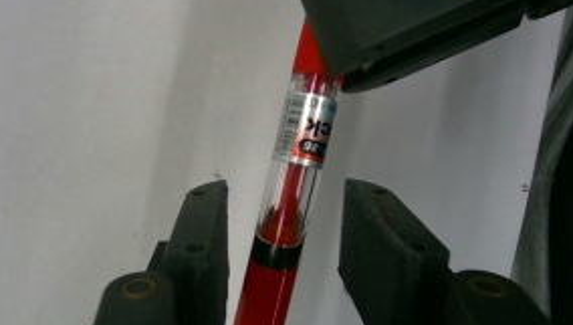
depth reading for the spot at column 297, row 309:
16.4 centimeters.
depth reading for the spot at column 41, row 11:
16.1 centimeters.
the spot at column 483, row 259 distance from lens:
17.4 centimeters.
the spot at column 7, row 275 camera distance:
15.2 centimeters.
